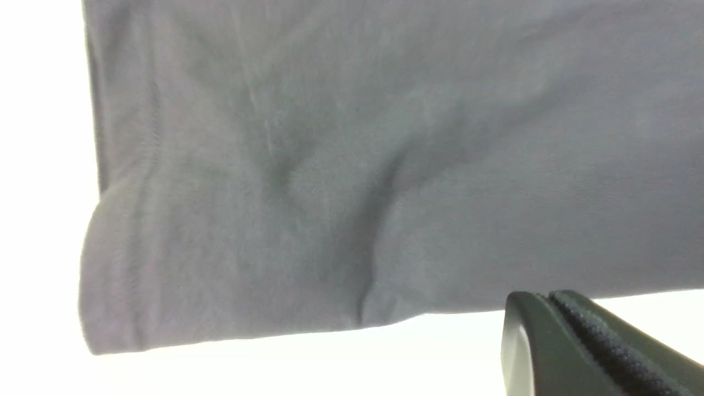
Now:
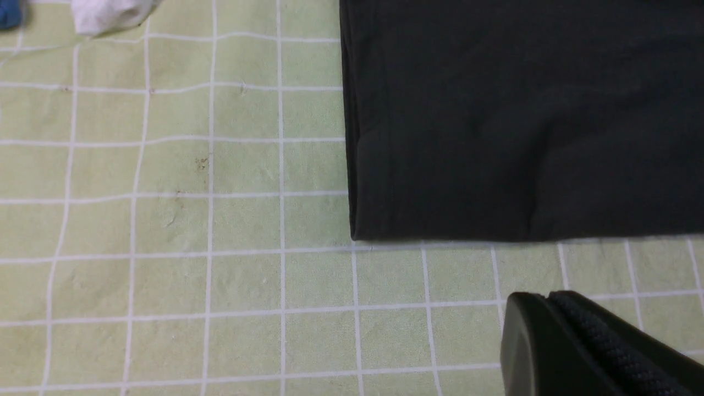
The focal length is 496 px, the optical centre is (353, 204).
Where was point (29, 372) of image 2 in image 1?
out of view
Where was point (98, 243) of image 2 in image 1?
out of view
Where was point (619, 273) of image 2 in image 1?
hidden
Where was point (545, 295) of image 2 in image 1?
on the gripper
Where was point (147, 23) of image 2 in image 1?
out of view
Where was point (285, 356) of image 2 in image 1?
out of view
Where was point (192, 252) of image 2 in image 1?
out of view
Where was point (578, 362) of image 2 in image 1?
on the gripper
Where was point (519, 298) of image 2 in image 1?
on the gripper
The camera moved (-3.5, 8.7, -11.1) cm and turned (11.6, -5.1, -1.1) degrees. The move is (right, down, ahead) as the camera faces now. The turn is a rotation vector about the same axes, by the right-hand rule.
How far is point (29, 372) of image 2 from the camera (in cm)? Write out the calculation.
Match in image 1: out of view, so can't triangulate
Depth by eye: about 30.2 cm
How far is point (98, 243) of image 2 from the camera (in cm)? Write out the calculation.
Match in image 1: out of view, so can't triangulate
Depth by eye: about 32.0 cm
